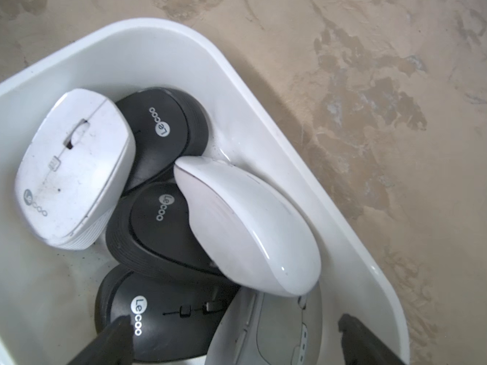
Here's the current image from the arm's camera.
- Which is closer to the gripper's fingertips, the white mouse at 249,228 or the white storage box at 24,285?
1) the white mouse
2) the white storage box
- 1
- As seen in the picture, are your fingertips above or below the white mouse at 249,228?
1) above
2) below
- 2
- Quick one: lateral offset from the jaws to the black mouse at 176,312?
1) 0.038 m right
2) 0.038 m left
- 2
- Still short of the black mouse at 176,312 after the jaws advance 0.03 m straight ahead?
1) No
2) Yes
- 2
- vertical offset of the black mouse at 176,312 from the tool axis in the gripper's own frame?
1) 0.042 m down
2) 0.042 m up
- 1
